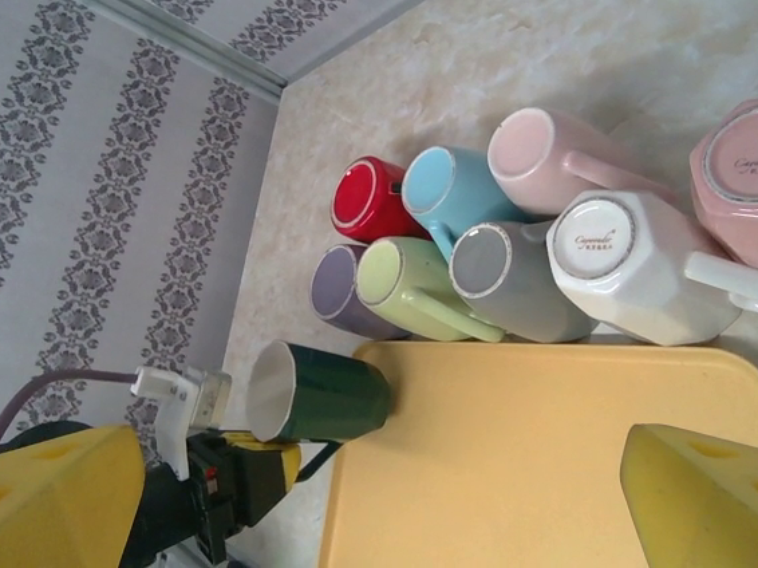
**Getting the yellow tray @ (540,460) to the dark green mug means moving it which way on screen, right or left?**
left

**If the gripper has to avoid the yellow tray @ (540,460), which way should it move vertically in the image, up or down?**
up

